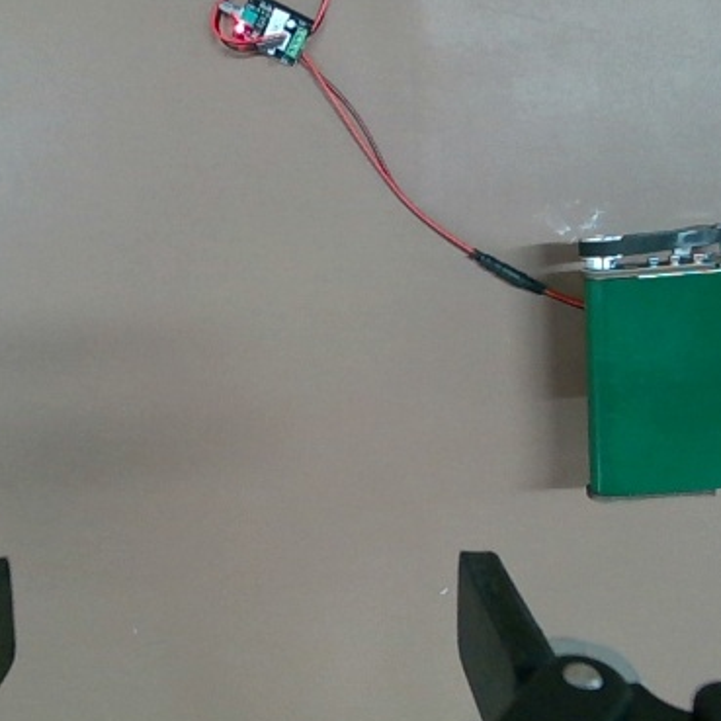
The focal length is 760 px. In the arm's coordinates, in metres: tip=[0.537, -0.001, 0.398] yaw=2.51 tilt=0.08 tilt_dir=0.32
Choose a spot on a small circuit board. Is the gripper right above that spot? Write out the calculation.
Small circuit board: at (266, 18)
Where the gripper would land: (298, 287)
Error right in the picture ≈ -0.019 m
Error up in the picture ≈ 0.192 m
Picture right, in the arm's axes = (cos(yaw), sin(yaw)) = (cos(2.51), sin(2.51)) = (-0.807, 0.590)
Picture up, in the arm's axes = (-sin(yaw), cos(yaw)) = (-0.590, -0.807)
Move = error right · picture right + error up · picture up = -0.019 · (-0.807, 0.590) + 0.192 · (-0.590, -0.807) = (-0.098, -0.166) m
Target = tip + move = (0.537, -0.001) + (-0.098, -0.166) = (0.439, -0.167) m
Length of the move = √((-0.098)² + (-0.166)²) = 0.193 m
Lined up (within 0.02 m)? 0.193 ≥ 0.02, so no
